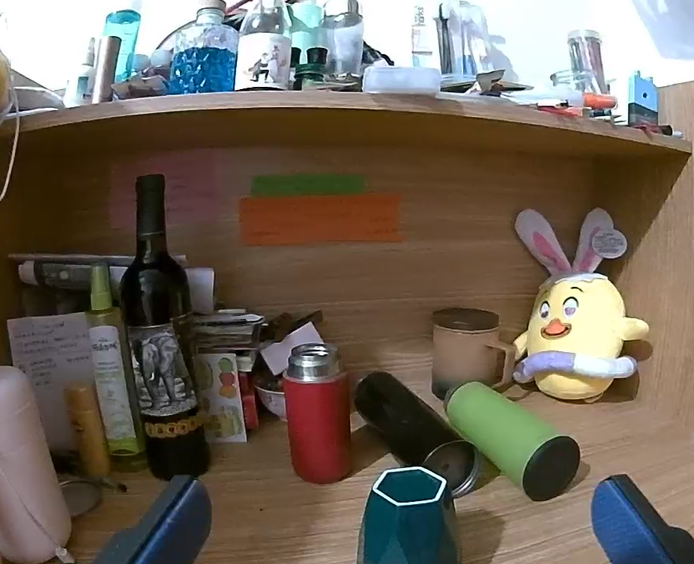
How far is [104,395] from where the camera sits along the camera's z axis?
1.360 feet

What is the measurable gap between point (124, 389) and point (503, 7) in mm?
741

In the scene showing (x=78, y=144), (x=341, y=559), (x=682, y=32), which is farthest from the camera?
(x=682, y=32)

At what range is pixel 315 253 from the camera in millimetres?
606

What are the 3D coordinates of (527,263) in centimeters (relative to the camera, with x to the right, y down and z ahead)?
(27.1, -3.3, 66.1)

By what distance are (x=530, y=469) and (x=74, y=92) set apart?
564mm

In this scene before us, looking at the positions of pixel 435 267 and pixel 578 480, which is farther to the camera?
pixel 435 267

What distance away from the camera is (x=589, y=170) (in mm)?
653

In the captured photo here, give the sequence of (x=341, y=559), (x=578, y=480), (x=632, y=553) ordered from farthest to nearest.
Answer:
(x=578, y=480), (x=341, y=559), (x=632, y=553)

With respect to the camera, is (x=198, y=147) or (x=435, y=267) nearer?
(x=198, y=147)

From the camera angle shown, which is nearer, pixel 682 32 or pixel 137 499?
pixel 137 499

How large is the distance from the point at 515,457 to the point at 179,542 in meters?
0.348

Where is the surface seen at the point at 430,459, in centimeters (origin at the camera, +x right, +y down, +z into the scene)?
(6.9, 14.9, 36.3)

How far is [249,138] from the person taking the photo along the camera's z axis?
505 millimetres

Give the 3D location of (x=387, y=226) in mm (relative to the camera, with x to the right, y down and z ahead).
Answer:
(53, -75, 618)

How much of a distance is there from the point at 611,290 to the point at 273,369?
1.482 feet

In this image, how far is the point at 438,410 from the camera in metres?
0.567

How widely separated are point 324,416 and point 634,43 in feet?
2.346

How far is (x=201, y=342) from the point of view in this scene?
477 millimetres

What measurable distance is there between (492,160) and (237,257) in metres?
0.376

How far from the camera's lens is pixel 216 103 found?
0.354m

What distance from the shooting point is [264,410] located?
569 millimetres

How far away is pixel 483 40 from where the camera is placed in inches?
22.15
